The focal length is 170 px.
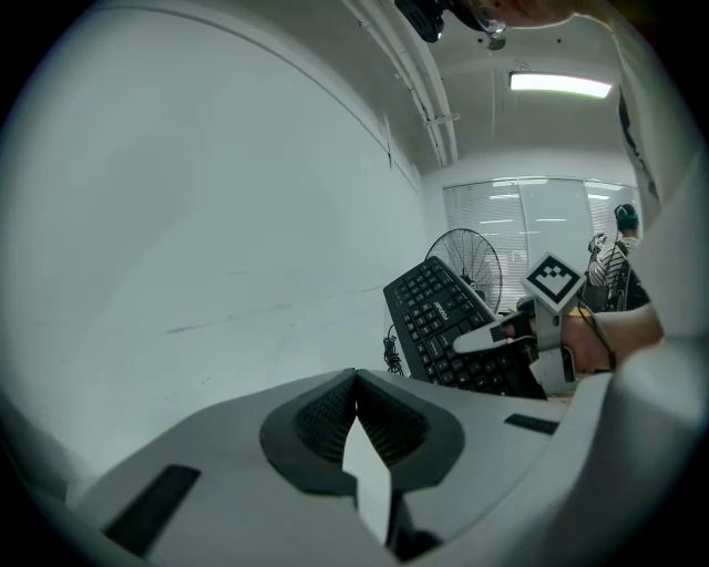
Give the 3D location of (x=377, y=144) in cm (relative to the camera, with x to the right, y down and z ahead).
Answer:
(17.2, -101.2, 99.3)

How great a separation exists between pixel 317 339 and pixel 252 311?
26.3cm

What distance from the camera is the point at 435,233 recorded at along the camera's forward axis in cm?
207.1

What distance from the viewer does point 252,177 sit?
376 millimetres

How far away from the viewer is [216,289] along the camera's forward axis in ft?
1.074

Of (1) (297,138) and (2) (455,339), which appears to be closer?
(2) (455,339)

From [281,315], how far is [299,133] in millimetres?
659

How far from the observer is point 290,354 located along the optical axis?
1.610ft

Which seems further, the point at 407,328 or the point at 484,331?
the point at 407,328

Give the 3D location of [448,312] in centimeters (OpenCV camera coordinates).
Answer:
(15.6, 4.7, 25.2)

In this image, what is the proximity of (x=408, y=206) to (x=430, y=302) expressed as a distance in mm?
1470

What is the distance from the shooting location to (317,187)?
22.68 inches

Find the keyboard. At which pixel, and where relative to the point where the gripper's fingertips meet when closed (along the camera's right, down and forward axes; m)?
[441,319], offset (0.136, 0.004, 0.143)

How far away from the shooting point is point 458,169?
180.6 centimetres

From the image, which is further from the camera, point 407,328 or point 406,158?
point 406,158

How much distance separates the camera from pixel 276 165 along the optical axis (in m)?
0.432

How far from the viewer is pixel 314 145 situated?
54.5cm

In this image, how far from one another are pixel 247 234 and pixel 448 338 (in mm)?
497
